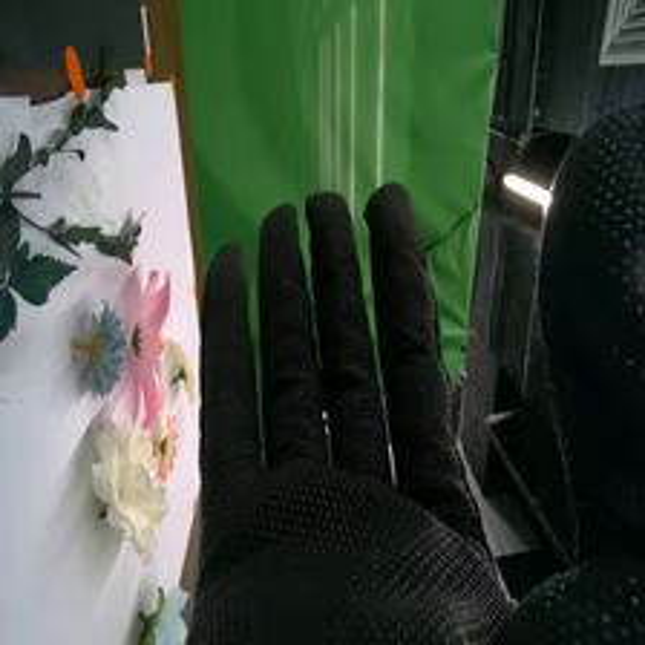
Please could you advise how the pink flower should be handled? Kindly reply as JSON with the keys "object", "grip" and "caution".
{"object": "pink flower", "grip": "light, gentle pinch near the base or centre", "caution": "avoid crushing or bending the petals"}
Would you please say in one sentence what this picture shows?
The picture shows an open black hand with a textured surface beside a white surface with colourful flowers, in front of a green backdrop.
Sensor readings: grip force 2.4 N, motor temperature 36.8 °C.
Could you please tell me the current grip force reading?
The grip force reading is 2.4 N.
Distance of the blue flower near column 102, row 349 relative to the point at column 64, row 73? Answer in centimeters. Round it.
10 centimetres
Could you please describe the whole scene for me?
A black, textured robotic or gloved hand is held open in the foreground, with its fingers pointing upward. To its left, flowers in pink, cream, blue and orange lie on a white surface along with dark green leaves. Behind the hand is a green backdrop, and on the right there is a dark area with a bright light.
